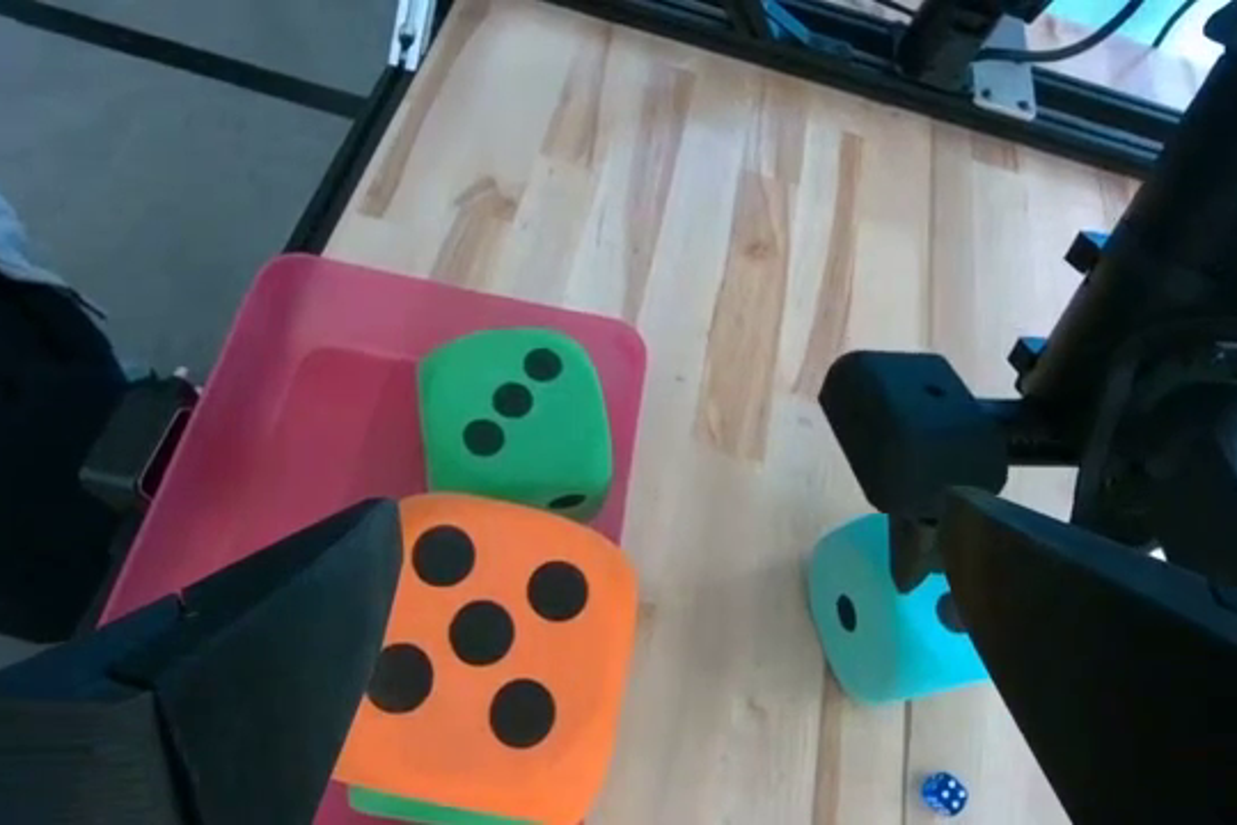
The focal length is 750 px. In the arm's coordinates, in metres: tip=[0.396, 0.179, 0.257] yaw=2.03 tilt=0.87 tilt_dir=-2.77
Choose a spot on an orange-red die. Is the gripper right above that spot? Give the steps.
Orange-red die: at (498, 665)
Where the gripper would land: (613, 667)
Offset right in the picture ≈ -0.030 m
Offset up in the picture ≈ -0.001 m
Picture right, in the arm's axes = (cos(yaw), sin(yaw)) = (cos(2.03), sin(2.03)) = (-0.443, 0.896)
Picture up, in the arm's axes = (-sin(yaw), cos(yaw)) = (-0.896, -0.443)
Move = offset right * picture right + offset up * picture up = -0.030 * (-0.443, 0.896) + (-0.001) * (-0.896, -0.443) = (0.014, -0.026) m
New position = tip + move = (0.396, 0.179) + (0.014, -0.026) = (0.410, 0.153) m
Length of the move = sqrt(0.014^2 + (-0.026)^2) = 0.030 m
Lined up (within 0.02 m)? 0.030 >= 0.02, so no
